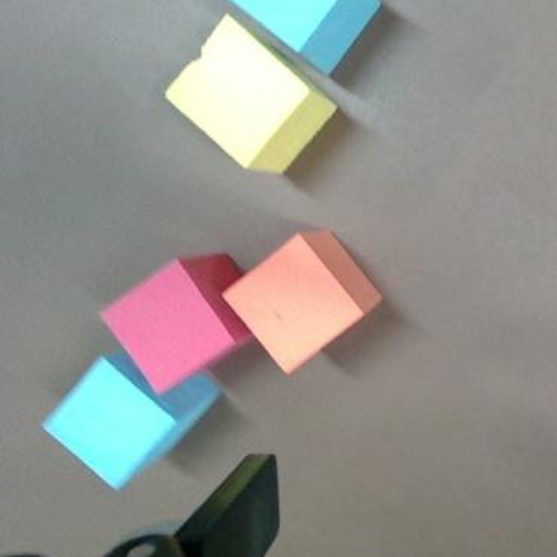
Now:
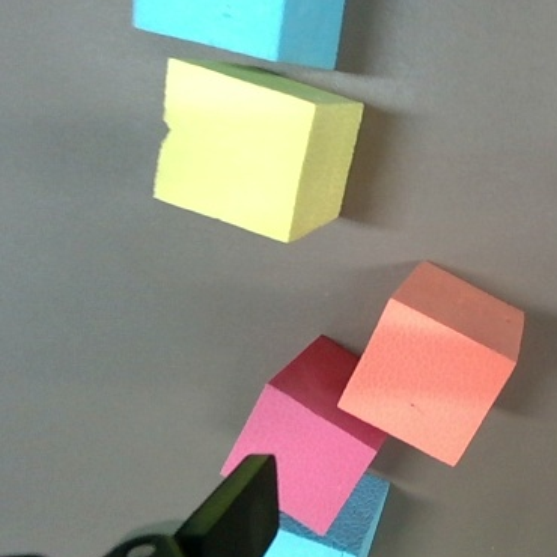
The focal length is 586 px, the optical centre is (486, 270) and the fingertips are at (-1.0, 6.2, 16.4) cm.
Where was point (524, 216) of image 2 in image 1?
[410, 229]
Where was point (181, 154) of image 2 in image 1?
[200, 75]
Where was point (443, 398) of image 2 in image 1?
[301, 318]
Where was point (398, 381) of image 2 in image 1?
[275, 294]
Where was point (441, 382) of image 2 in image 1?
[305, 306]
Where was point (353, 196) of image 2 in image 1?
[299, 164]
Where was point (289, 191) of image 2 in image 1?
[264, 136]
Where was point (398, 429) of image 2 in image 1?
[258, 330]
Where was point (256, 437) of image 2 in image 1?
[146, 293]
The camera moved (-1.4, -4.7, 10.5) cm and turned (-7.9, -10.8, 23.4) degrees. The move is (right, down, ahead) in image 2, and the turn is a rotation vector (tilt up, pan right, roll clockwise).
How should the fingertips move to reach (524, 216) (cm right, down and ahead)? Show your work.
Same point in image 1: (410, 229)
Lens distortion: small
Corrected for the turn = (410, 229) rotated by (7.9, 10.8, -23.4) degrees = (491, 161)
Shift in y = 161 − 216 = -55 px
Pixels from centre = 161 − 270 = -109 px
Depth = (focal length × move down − pixels from centre × move ahead) ÷ shift = (586 × (-4.7) − (-109) × 10.5) ÷ (-55) = (-2754.2 − (-1144.5)) ÷ (-55) = -1609.7 ÷ (-55) = 29.3 cm
Right of the camera = (x − centre x) × depth ÷ focal length = (524 − 486) × 29.3 ÷ 586 = 1.9 cm
Down from the camera = (y − centre y) × depth ÷ focal length = (216 − 270) × 29.3 ÷ 586 = -2.7 cm
From the fingertips = (right, down, depth) − fingertips = (1.9, -2.7, 29.3) − (-1.0, 6.2, 16.4) = (2.9, -8.9, 12.9) cm
Is that point where the fingertips would close? no
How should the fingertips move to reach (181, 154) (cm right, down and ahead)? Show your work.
Same point in image 1: (200, 75)
Lens distortion: small
Corrected for the turn = (200, 75) rotated by (7.9, 10.8, -23.4) degrees = (250, 109)
Shift in x = 250 − 181 = 69 px
Pixels from centre = 250 − 486 = -236 px
Depth = (focal length × move right − pixels from centre × move ahead) ÷ shift = (586 × (-1.4) − (-236) × 10.5) ÷ 69 = (-820.4 − (-2478)) ÷ 69 = 1657.6 ÷ 69 = 24.0 cm
Right of the camera ≈ -12.6 cm
Down from the camera ≈ -4.8 cm
From the fingertips = (right, down, depth) − fingertips = (-12.6, -4.8, 24.0) − (-1.0, 6.2, 16.4) = (-11.6, -11.0, 7.6) cm
Is that point where the fingertips would close? no
